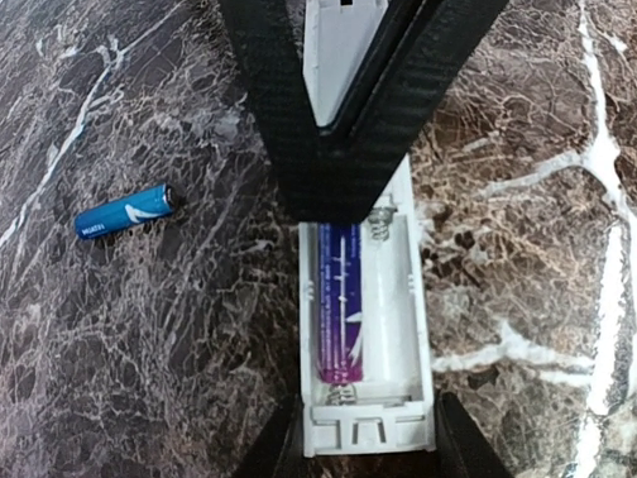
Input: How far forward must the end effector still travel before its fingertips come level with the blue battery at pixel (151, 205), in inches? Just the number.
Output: 2
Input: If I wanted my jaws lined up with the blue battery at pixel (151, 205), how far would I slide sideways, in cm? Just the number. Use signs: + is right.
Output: -7
